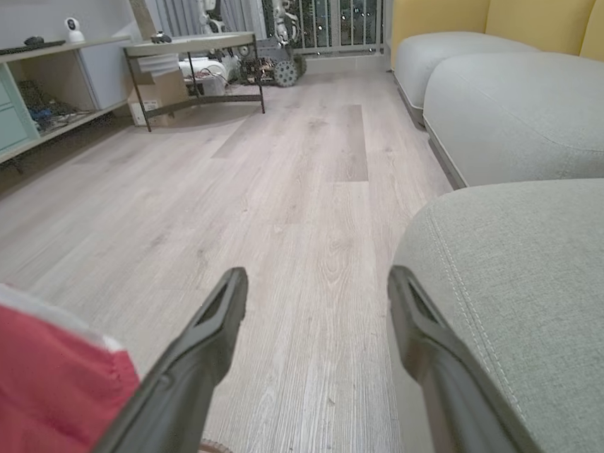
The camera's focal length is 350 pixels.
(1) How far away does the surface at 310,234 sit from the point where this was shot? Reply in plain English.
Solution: Along the camera's viewing axis, the surface at 310,234 is 1.063m out.
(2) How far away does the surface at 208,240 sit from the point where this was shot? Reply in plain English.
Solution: Along the camera's viewing axis, the surface at 208,240 is 1.095m out.
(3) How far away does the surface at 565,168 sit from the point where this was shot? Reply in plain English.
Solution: Along the camera's viewing axis, the surface at 565,168 is 0.594m out.
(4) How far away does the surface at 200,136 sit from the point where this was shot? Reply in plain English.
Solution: Along the camera's viewing axis, the surface at 200,136 is 2.031m out.
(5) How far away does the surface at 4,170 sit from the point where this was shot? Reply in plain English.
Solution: Along the camera's viewing axis, the surface at 4,170 is 1.872m out.
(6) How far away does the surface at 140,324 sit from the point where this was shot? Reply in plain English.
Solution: Along the camera's viewing axis, the surface at 140,324 is 0.821m out.
